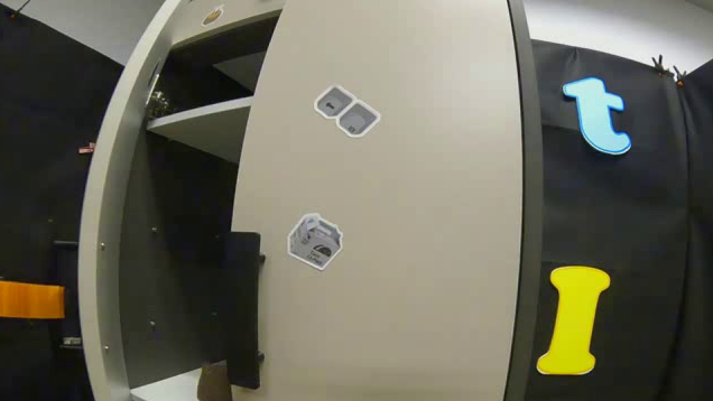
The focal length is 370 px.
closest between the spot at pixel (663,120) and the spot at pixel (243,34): spot at pixel (243,34)
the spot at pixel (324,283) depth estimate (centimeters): 28
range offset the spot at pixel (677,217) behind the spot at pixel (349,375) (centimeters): 46
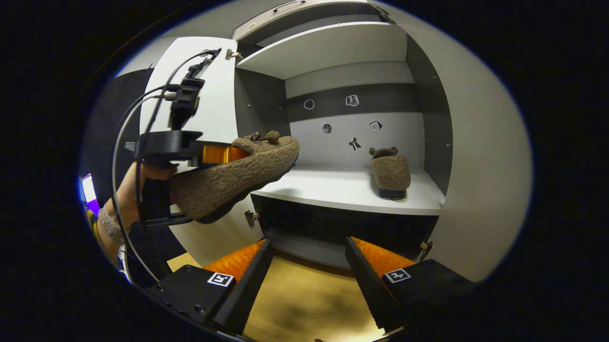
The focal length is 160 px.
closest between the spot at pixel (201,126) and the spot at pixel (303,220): spot at pixel (201,126)
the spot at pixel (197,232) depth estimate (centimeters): 27
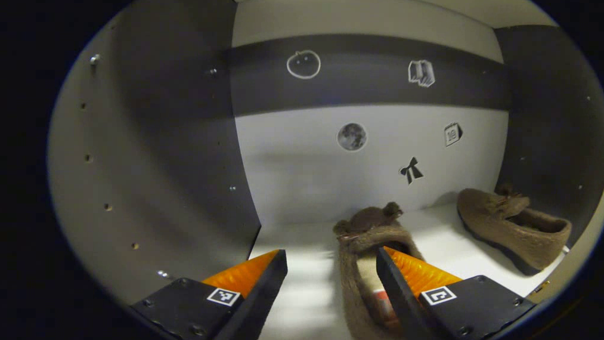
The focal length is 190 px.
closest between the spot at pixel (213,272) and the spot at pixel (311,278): spot at pixel (213,272)
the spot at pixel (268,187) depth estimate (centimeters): 28
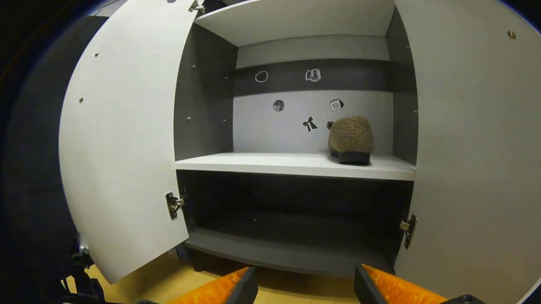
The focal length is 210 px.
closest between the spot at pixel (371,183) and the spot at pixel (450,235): spot at pixel (450,235)
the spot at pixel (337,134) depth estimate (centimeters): 31
